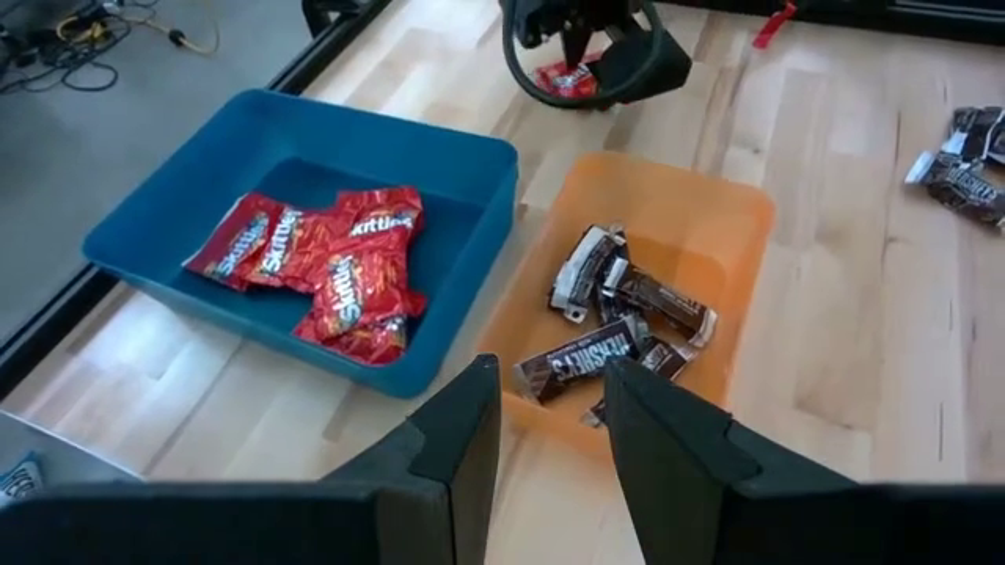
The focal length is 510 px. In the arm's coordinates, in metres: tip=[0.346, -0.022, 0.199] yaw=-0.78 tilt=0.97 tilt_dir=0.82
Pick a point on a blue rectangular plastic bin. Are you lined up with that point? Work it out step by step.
Blue rectangular plastic bin: pixel (291, 148)
Where the gripper would land, going straight down: (545, 541)
Error right in the picture: about -0.213 m
Error up in the picture: about 0.319 m
Picture right, in the arm's axes = (cos(yaw), sin(yaw)) = (cos(-0.78), sin(-0.78)) = (0.711, -0.703)
Picture up, in the arm's axes = (-sin(yaw), cos(yaw)) = (0.703, 0.711)
Move = error right * picture right + error up * picture up = -0.213 * (0.711, -0.703) + 0.319 * (0.703, 0.711) = (0.073, 0.377) m
New position = tip + move = (0.346, -0.022) + (0.073, 0.377) = (0.419, 0.355) m
Length of the move = sqrt(0.073^2 + 0.377^2) = 0.384 m
Lined up (within 0.02 m)? 0.384 >= 0.02, so no
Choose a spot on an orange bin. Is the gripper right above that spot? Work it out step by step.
Orange bin: pixel (696, 218)
Where the gripper would land, going straight down: (545, 541)
Error right in the picture: about 0.113 m
Error up in the picture: about 0.197 m
Picture right, in the arm's axes = (cos(yaw), sin(yaw)) = (cos(-0.78), sin(-0.78)) = (0.711, -0.703)
Picture up, in the arm's axes = (-sin(yaw), cos(yaw)) = (0.703, 0.711)
Move = error right * picture right + error up * picture up = 0.113 * (0.711, -0.703) + 0.197 * (0.703, 0.711) = (0.219, 0.061) m
New position = tip + move = (0.346, -0.022) + (0.219, 0.061) = (0.565, 0.039) m
Length of the move = sqrt(0.219^2 + 0.061^2) = 0.227 m
Lined up (within 0.02 m)? 0.227 >= 0.02, so no
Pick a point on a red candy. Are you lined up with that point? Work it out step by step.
Red candy: pixel (225, 259)
Where the gripper would land, going straight down: (545, 541)
Error right in the picture: about -0.236 m
Error up in the picture: about 0.196 m
Picture right, in the arm's axes = (cos(yaw), sin(yaw)) = (cos(-0.78), sin(-0.78)) = (0.711, -0.703)
Picture up, in the arm's axes = (-sin(yaw), cos(yaw)) = (0.703, 0.711)
Move = error right * picture right + error up * picture up = -0.236 * (0.711, -0.703) + 0.196 * (0.703, 0.711) = (-0.030, 0.305) m
New position = tip + move = (0.346, -0.022) + (-0.030, 0.305) = (0.316, 0.283) m
Length of the move = sqrt((-0.030)^2 + 0.305^2) = 0.306 m
Lined up (within 0.02 m)? 0.306 >= 0.02, so no
